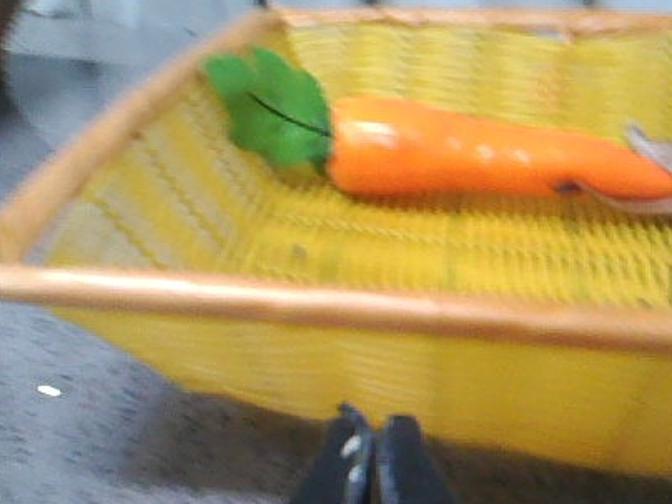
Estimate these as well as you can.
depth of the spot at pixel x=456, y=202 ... 34.6 centimeters
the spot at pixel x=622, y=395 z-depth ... 16.9 centimeters
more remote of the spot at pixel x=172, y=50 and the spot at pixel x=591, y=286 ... the spot at pixel x=172, y=50
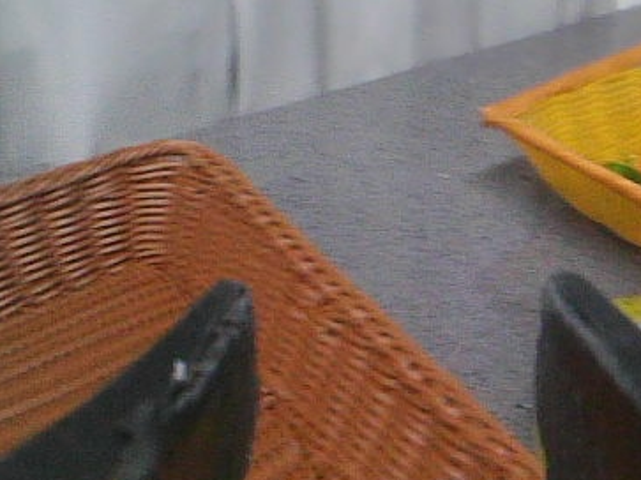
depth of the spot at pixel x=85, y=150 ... 62.8 centimeters
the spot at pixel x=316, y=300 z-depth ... 39.1 centimeters
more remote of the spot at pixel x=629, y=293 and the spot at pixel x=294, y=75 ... the spot at pixel x=294, y=75
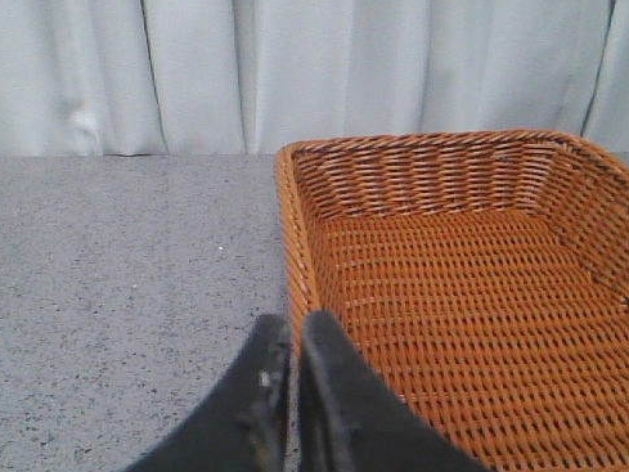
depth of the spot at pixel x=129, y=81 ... 59.9 centimeters
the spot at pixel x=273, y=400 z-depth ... 8.2 centimeters
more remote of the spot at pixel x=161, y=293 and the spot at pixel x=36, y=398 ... the spot at pixel x=161, y=293
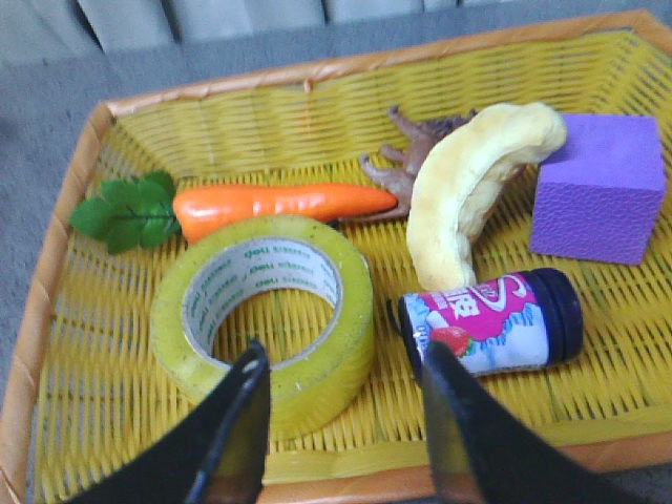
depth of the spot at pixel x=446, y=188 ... 29.9 centimeters
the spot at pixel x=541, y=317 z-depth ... 23.6 centimeters
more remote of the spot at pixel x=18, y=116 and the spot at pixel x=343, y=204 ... the spot at pixel x=18, y=116
